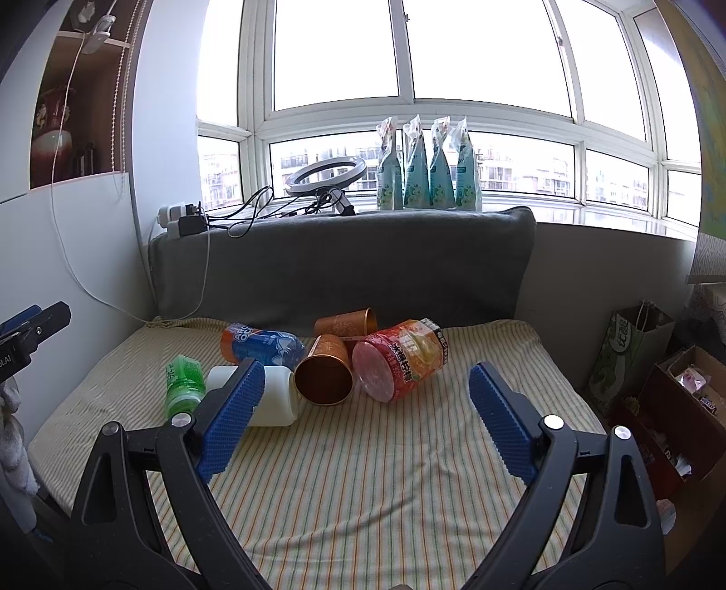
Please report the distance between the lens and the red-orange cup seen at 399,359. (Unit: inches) 11.4 inches.
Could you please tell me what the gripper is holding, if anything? Nothing; it appears empty.
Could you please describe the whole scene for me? The photo shows a striped cloth-covered surface in front of a wide window, with several cups and containers lying on it, including copper-coloured, white, green, blue-orange and red ones. A ring light with cables and four teal packages stand by the window, and there are boxes and a bag on the right. Dark gripper fingers with blue pads reach in from the bottom of the view.
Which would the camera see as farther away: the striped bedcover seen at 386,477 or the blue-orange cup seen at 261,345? The blue-orange cup.
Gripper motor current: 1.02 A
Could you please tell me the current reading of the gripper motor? The gripper motor current is 1.02 A.
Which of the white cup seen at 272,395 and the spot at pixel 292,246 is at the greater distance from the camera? The spot at pixel 292,246.
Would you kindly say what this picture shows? It shows an open robot gripper facing a group of colourful cups and containers on a striped cover beside a large window.
